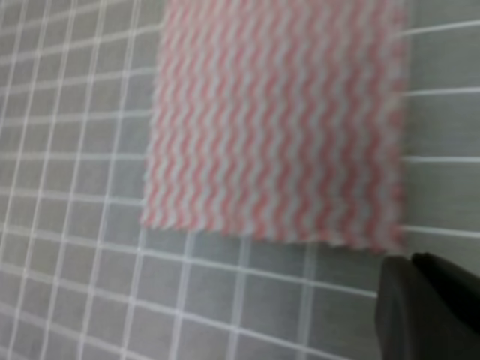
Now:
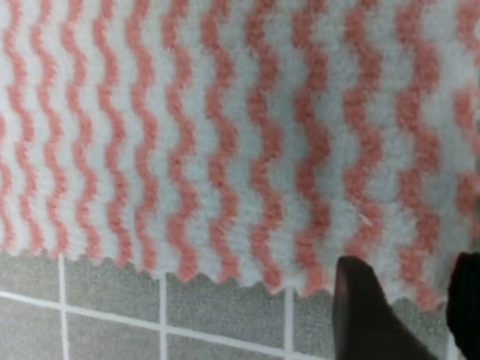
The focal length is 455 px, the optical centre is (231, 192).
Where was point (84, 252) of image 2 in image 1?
[205, 227]
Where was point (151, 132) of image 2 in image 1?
[251, 164]
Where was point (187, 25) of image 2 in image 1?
[275, 116]
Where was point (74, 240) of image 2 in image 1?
[201, 220]
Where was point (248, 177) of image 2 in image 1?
[295, 186]
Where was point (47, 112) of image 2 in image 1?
[199, 154]
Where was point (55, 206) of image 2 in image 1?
[193, 203]
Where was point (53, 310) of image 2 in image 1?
[180, 262]
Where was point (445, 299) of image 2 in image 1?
[385, 246]
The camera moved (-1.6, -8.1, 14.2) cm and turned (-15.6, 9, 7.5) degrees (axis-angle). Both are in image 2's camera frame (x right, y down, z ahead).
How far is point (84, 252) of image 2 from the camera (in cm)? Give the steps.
In image 1: (205, 227)
Lens distortion: small
With the camera's turn undone = (205, 227) rotated by (15.6, -9, -7.5) degrees = (127, 110)
Shift in y = 110 - 252 = -142 px
Pixels from centre = 110 - 192 = -82 px
Depth = (focal length * move down - pixels from centre * move ahead) / shift = (455 * (-8.1) - (-82) * 14.2) / (-142) = (-3685.5 - (-1164.4)) / (-142) = -2521.1 / (-142) = 17.8 cm
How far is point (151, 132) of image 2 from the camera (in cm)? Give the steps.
In image 1: (251, 164)
Lens distortion: small
With the camera's turn undone = (251, 164) rotated by (15.6, -9, -7.5) degrees = (166, 36)
Shift in y = 36 - 132 = -96 px
Pixels from centre = 36 - 192 = -156 px
Depth = (focal length * move down - pixels from centre * move ahead) / shift = (455 * (-8.1) - (-156) * 14.2) / (-96) = (-3685.5 - (-2215.2)) / (-96) = -1470.3 / (-96) = 15.3 cm
